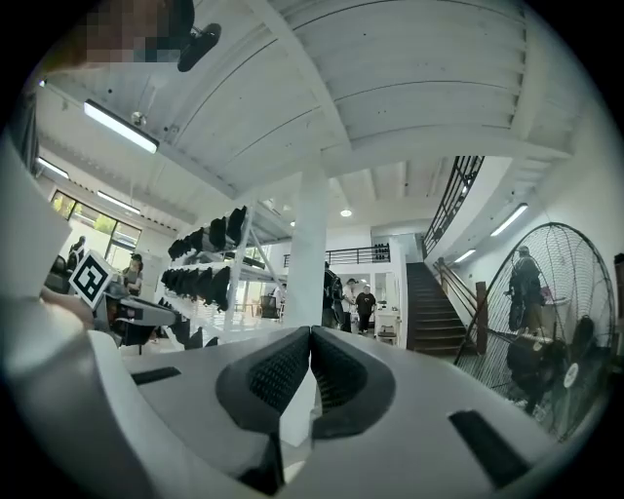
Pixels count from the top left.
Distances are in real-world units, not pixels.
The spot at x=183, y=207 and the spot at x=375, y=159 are 376 centimeters apart.
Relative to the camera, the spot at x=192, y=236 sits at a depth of 117 centimeters.
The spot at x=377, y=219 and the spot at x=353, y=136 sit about 623 centimeters from each other.
